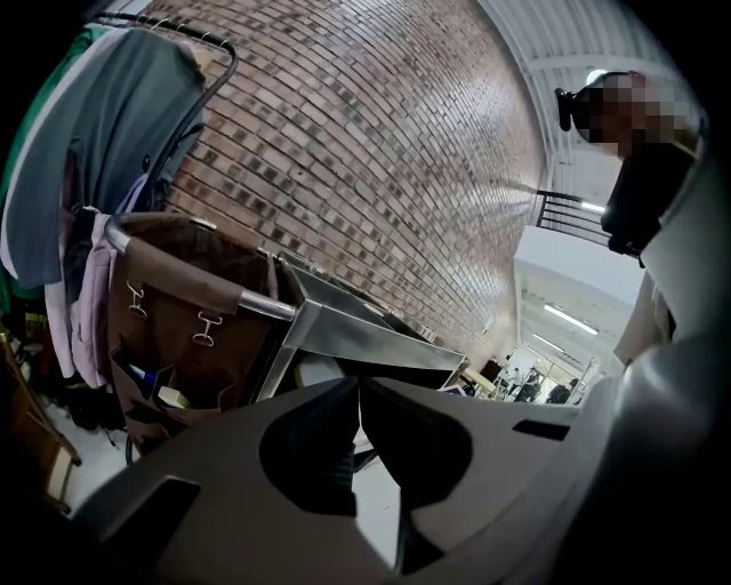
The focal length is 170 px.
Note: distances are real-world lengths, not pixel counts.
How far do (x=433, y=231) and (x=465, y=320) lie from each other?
51.65 inches

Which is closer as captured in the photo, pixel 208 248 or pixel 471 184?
pixel 208 248

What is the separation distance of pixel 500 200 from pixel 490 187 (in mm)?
307

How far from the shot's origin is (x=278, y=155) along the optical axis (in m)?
0.503

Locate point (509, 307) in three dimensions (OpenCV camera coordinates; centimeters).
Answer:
(310.8, 40.9, 296.7)

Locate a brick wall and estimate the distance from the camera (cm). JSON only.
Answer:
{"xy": [377, 161], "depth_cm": 68.4}

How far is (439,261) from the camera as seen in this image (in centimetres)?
114.5

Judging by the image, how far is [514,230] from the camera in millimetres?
1776

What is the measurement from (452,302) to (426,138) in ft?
4.238

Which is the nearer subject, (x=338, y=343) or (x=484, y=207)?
(x=338, y=343)

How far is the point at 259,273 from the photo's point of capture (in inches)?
20.98

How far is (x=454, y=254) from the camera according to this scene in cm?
120.9

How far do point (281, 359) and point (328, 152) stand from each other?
29.06 inches

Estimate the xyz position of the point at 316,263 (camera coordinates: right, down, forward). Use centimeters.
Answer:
(-19.9, -11.1, 73.5)

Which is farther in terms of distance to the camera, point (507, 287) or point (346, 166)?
point (507, 287)

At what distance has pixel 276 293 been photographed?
0.260 meters

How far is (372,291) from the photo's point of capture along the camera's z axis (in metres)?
0.948

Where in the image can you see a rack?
[233,66]

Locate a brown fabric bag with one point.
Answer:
[171, 307]

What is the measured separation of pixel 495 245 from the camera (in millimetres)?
1566
